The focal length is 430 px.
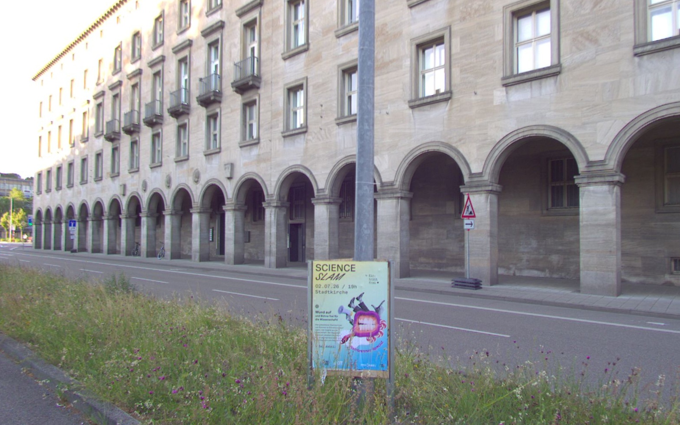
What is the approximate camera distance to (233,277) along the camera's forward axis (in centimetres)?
1875

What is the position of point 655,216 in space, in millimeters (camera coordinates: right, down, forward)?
(10356, 118, 14210)

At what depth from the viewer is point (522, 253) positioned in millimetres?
17027

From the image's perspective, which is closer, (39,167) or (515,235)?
(515,235)

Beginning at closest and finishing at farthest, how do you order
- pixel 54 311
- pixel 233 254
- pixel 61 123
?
pixel 54 311 < pixel 233 254 < pixel 61 123

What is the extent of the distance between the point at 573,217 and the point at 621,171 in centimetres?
409

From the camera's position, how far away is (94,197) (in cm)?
3835

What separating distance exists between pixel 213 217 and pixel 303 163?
1389 cm

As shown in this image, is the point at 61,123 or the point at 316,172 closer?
the point at 316,172

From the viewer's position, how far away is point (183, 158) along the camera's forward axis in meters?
27.9

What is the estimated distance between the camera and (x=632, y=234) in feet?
47.9

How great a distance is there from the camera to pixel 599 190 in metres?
12.3

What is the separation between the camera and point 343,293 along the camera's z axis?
13.5 m

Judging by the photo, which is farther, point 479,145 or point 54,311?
point 479,145

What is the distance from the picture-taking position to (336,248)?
64.4 feet

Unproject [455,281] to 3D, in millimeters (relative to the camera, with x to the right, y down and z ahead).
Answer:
(4193, 2445, 15743)

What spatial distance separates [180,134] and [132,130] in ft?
19.8

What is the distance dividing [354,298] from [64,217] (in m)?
42.4

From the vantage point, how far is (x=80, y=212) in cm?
4108

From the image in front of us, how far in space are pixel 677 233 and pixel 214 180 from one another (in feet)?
71.5

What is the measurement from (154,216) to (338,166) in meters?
18.8

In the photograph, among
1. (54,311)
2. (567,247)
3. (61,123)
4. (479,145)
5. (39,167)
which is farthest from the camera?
(39,167)

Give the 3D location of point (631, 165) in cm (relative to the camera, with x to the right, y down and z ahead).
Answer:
(991, -155, 1474)
